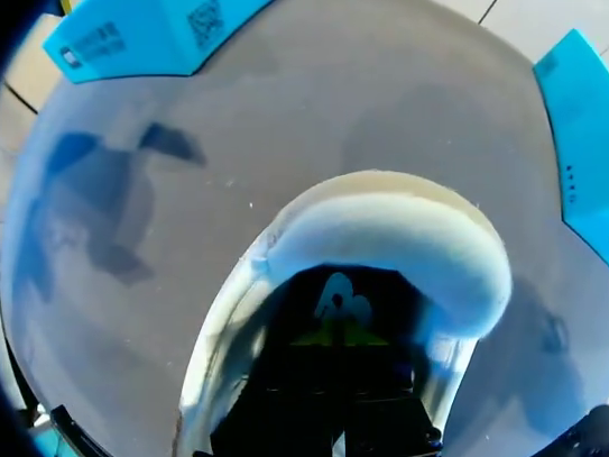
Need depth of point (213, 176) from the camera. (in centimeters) Depth: 15.3 cm.
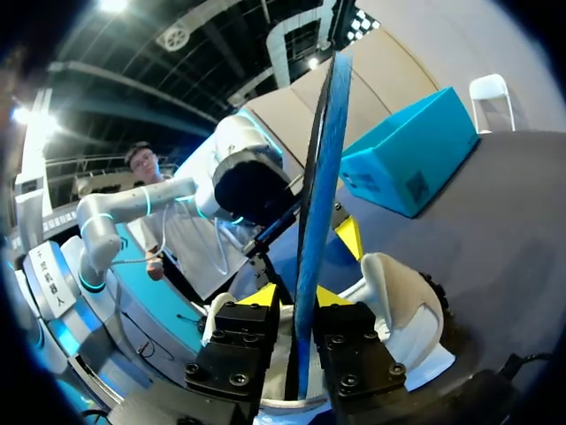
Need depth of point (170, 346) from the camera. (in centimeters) Depth: 143.1 cm.
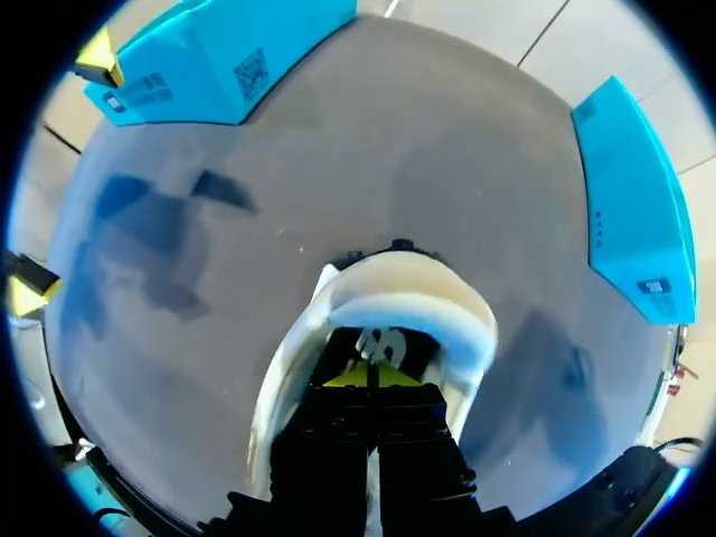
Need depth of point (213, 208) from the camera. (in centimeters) Depth: 16.0 cm.
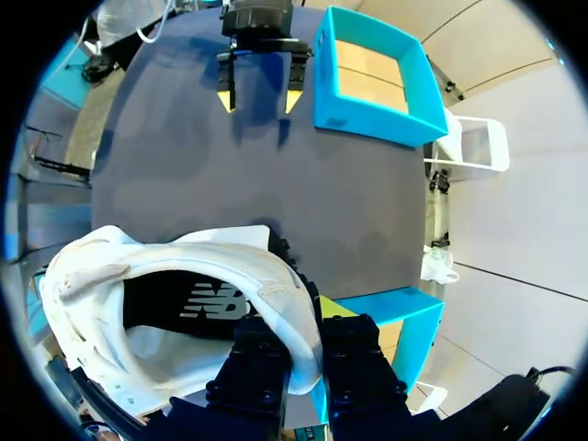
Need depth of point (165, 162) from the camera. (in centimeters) Depth: 33.7 cm.
